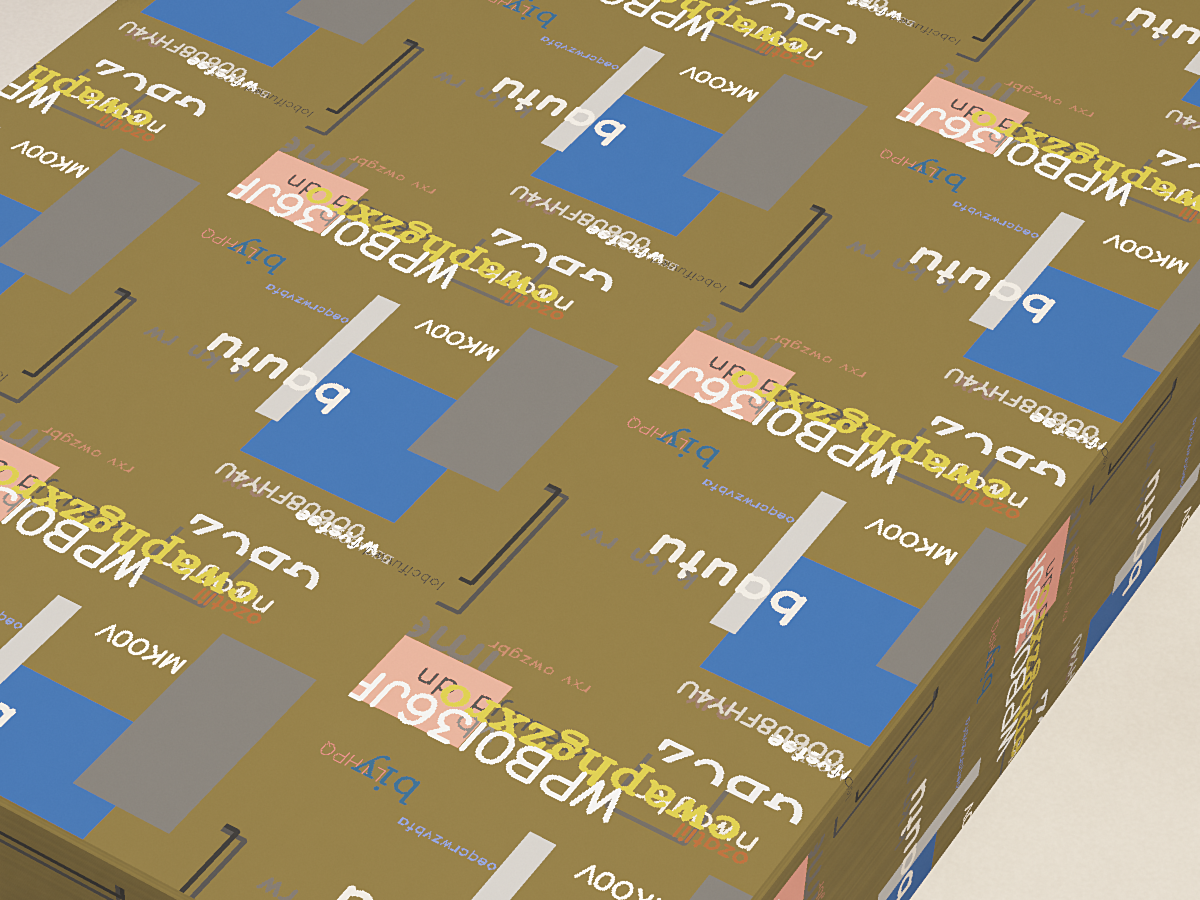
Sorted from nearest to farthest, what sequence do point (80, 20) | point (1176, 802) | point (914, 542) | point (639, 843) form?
point (639, 843)
point (914, 542)
point (1176, 802)
point (80, 20)

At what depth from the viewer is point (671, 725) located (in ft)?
1.508

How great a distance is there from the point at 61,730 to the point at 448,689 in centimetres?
5.1

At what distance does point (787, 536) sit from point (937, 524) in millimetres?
21

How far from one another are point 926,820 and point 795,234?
0.317 ft

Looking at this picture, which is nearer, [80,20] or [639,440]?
[639,440]

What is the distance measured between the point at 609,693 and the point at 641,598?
18mm

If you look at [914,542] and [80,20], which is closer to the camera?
[914,542]

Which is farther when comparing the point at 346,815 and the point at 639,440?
the point at 639,440

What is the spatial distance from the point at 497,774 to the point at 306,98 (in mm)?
148

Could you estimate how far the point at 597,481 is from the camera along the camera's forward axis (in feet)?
1.619

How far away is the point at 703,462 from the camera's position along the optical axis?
49.7 centimetres

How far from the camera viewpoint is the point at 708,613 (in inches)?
18.70

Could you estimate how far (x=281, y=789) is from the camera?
0.449m

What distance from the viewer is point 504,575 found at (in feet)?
1.572

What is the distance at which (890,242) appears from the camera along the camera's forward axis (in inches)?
21.07

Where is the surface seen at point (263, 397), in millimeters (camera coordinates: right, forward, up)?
(-49, 504, 8)

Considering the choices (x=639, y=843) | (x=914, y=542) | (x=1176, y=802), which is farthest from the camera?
(x=1176, y=802)

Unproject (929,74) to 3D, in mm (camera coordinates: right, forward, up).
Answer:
(54, 567, 61)

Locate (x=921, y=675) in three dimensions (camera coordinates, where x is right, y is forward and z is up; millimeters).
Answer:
(43, 468, -30)

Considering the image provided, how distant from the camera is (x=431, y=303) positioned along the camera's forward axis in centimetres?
52.1

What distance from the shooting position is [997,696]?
1.649ft

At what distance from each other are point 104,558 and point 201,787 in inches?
1.76
